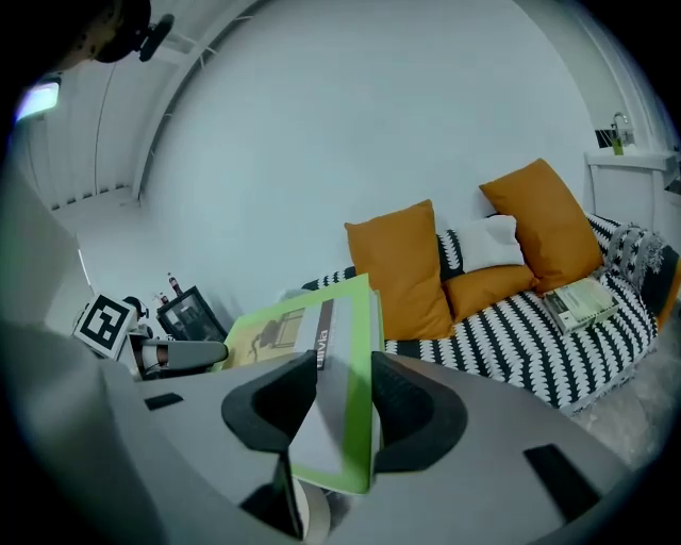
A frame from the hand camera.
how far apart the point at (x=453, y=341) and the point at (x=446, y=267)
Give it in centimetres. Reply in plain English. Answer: The actual distance between the point at (x=453, y=341) and the point at (x=446, y=267) is close to 30.7 centimetres.
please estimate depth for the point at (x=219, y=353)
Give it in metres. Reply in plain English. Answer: In this image, the depth of the point at (x=219, y=353) is roughly 0.159 metres.
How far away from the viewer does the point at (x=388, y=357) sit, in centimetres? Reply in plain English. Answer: In camera coordinates, the point at (x=388, y=357) has a depth of 9.5 centimetres.
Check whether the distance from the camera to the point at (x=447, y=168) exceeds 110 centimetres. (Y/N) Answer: N.
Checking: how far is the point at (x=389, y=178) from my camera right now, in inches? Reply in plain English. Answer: Seen from the camera, the point at (x=389, y=178) lies at a depth of 24.6 inches.
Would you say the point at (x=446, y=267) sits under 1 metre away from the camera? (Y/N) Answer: Y.
